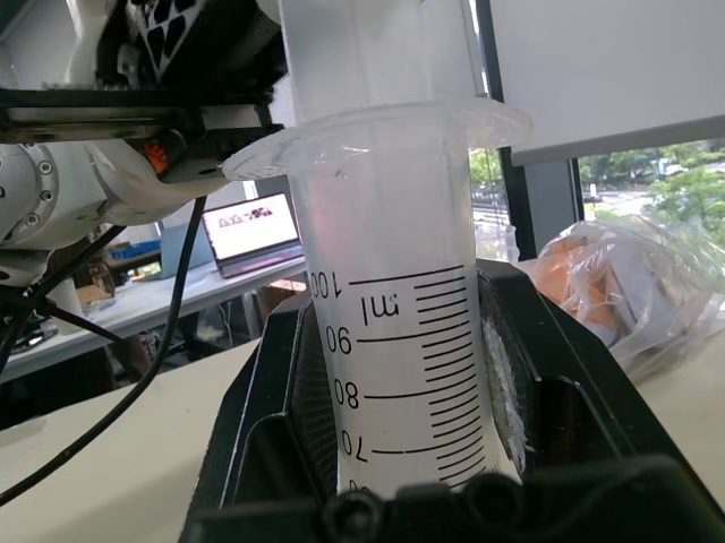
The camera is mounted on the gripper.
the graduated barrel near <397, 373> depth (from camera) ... 3 inches
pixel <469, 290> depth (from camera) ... 3 inches
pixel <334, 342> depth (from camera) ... 3 inches
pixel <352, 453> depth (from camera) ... 3 inches
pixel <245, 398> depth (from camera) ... 3 inches
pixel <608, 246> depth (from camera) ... 13 inches
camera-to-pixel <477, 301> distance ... 3 inches
